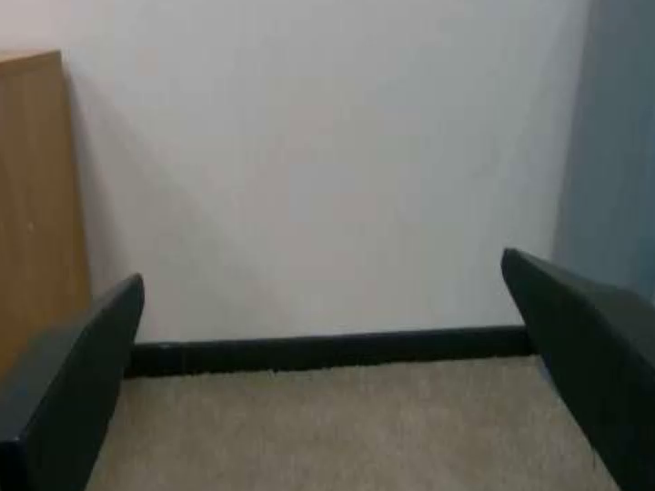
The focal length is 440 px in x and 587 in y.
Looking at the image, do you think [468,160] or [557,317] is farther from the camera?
[468,160]

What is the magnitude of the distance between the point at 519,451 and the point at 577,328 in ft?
2.356

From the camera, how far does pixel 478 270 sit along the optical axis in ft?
2.781

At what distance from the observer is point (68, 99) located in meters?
0.648

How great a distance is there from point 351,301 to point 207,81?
1.266ft

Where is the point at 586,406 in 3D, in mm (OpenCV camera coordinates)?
(55, 26, 99)

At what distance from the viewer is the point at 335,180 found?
755 mm

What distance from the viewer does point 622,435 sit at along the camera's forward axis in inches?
3.52

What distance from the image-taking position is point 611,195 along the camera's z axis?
688mm

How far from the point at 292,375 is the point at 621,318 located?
30.42 inches

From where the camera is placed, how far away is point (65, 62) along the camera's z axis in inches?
24.92

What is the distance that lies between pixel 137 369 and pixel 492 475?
0.612 meters

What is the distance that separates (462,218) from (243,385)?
1.494 ft

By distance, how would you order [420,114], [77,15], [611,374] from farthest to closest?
[420,114]
[77,15]
[611,374]

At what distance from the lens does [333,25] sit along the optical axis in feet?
2.241

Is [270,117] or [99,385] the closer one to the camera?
[99,385]

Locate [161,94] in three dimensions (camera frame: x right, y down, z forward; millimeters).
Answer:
(-261, -179, 670)

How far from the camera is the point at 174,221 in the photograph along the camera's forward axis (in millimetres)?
732

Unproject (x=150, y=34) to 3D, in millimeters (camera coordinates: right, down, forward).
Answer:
(-268, -241, 643)

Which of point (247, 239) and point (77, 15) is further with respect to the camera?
point (247, 239)

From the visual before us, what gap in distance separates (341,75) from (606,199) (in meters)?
0.424

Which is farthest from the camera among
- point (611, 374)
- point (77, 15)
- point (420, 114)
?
point (420, 114)

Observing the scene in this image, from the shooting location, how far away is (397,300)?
2.757ft
